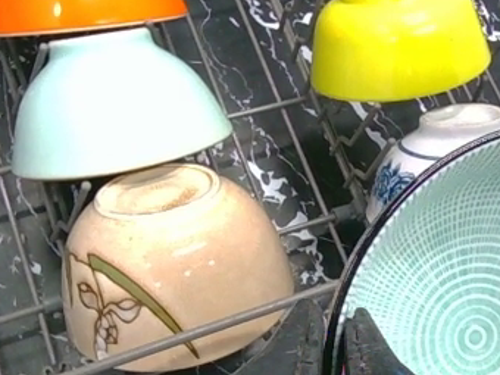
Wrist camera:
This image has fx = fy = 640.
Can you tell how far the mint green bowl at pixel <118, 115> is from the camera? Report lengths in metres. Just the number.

0.308

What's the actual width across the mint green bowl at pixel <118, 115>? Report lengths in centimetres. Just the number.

9.7

